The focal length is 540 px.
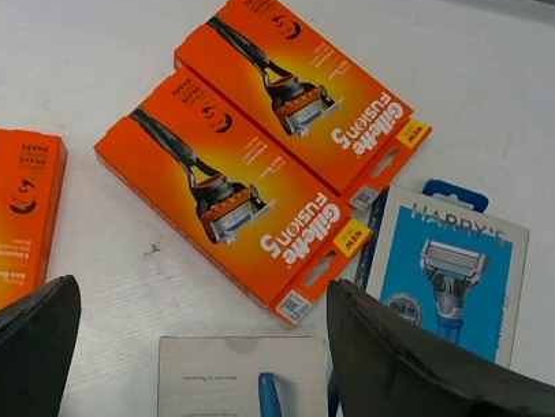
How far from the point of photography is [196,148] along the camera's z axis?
15.80 inches

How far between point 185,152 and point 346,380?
295 mm

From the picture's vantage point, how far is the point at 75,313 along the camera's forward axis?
0.459 ft

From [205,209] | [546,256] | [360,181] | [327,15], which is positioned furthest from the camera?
[327,15]

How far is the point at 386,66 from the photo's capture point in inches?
19.22

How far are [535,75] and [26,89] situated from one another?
44.7 cm

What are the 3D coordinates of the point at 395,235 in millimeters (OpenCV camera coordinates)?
(85, 20, 401)

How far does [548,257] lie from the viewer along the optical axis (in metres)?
0.461

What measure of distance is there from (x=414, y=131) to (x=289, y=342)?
203 mm

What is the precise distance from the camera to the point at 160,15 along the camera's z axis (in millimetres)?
459

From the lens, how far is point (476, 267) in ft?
1.331

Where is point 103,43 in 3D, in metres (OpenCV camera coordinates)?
(-0.146, -0.139, 0.441)

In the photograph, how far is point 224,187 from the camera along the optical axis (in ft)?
1.302

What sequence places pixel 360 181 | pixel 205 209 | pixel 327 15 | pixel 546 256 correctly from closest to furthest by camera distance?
1. pixel 205 209
2. pixel 360 181
3. pixel 546 256
4. pixel 327 15

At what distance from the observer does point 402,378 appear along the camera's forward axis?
89 mm

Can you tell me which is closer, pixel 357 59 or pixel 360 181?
pixel 360 181

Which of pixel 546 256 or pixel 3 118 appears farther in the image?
pixel 546 256

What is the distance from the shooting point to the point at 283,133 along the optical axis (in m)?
0.420

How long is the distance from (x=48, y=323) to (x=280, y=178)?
0.982 feet

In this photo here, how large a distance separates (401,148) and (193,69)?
0.580ft

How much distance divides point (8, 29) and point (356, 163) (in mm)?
304

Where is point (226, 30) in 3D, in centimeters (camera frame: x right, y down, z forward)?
(-4.2, -14.4, 43.9)

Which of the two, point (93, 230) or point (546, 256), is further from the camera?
point (546, 256)
